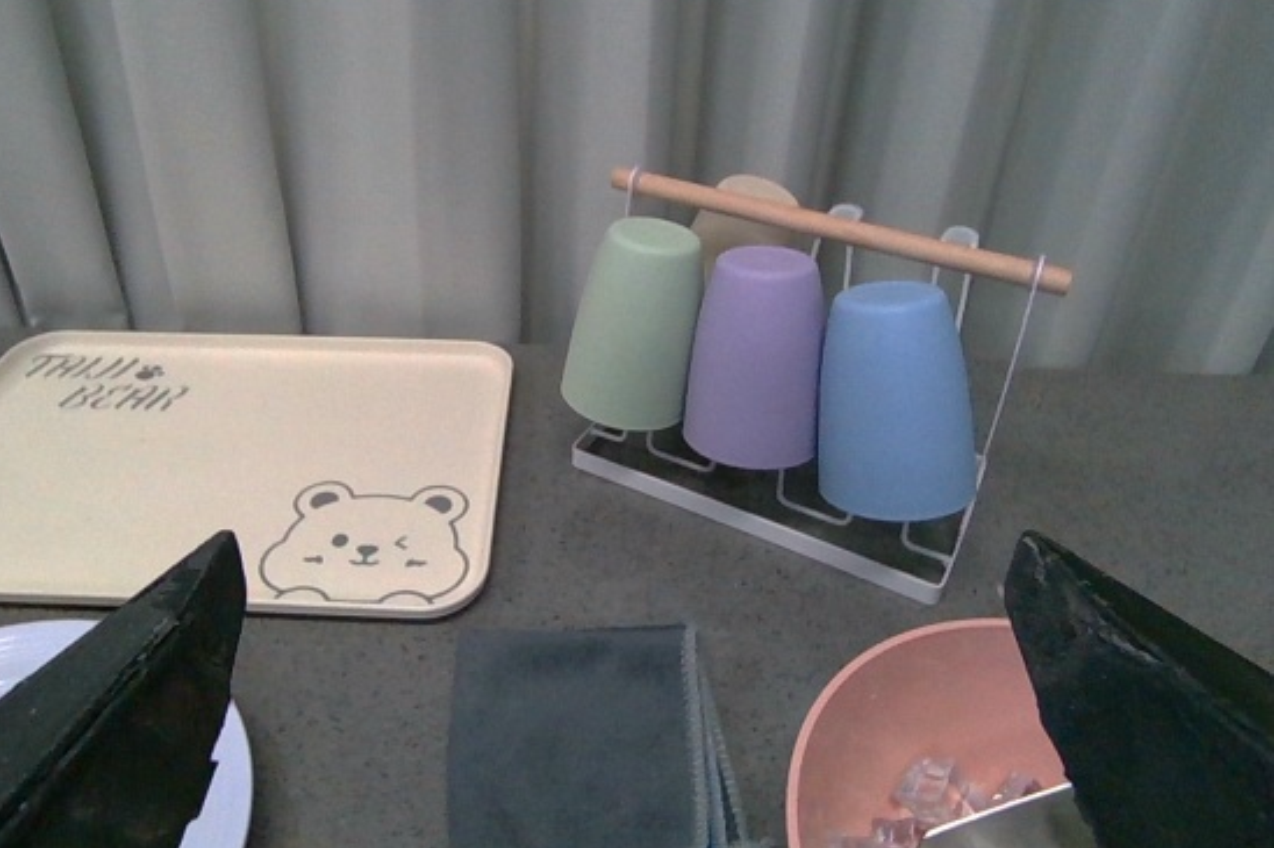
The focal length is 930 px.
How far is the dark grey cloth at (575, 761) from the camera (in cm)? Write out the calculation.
Real size ≈ 12.2 cm
Edges: (450, 764), (727, 758)
Size in the image = √((727 − 450)² + (764 − 758)²) = 277 px
Distance from the camera = focal length × real size / size in the image = 930 × 12.2 / 277 = 41.0 cm
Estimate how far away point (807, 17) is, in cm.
61.9
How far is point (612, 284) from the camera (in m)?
0.513
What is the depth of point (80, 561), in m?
0.526
